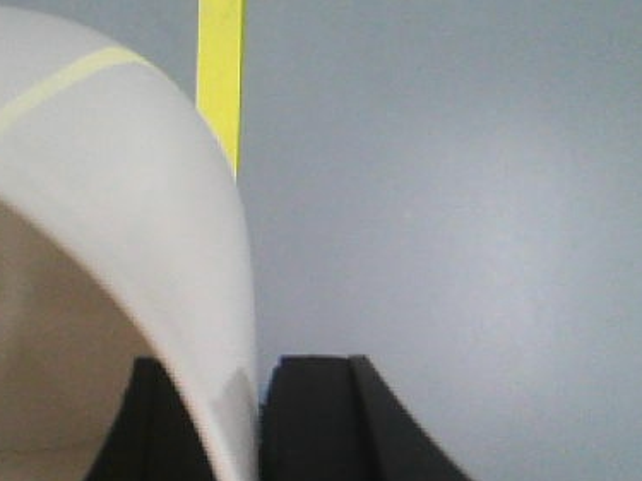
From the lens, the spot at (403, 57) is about 1.15 m away.
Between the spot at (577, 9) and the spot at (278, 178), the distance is 0.45 m.
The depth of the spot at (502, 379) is 1.13 m.
